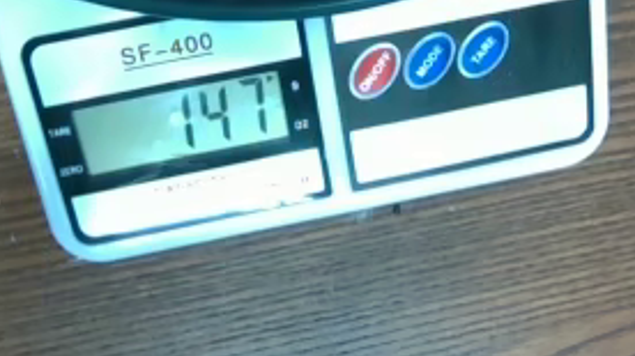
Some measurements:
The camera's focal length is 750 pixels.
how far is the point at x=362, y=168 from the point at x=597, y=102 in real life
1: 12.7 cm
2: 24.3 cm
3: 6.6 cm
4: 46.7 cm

3: 6.6 cm

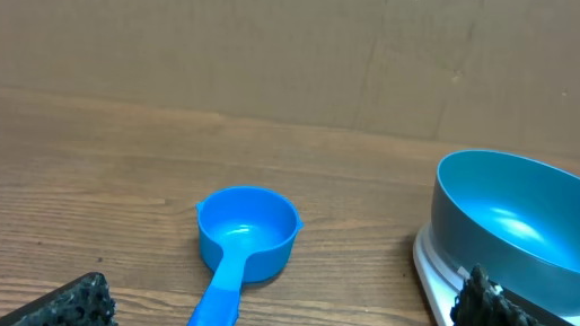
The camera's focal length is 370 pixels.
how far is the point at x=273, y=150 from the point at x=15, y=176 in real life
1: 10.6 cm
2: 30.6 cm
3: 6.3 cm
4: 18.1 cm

2: 30.6 cm

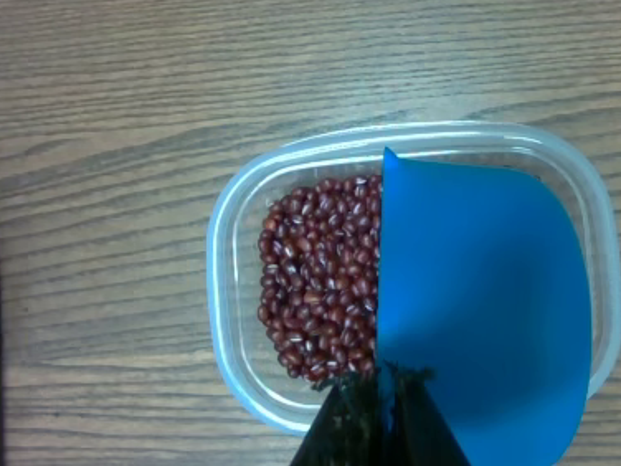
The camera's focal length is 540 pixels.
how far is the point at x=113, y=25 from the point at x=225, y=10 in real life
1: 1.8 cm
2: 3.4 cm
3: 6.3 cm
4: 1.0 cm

3: 6.3 cm

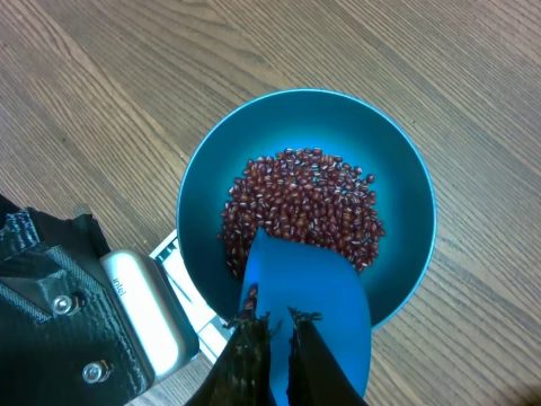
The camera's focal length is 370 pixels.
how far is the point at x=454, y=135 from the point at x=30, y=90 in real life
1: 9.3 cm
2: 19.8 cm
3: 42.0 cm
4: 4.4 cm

3: 42.0 cm

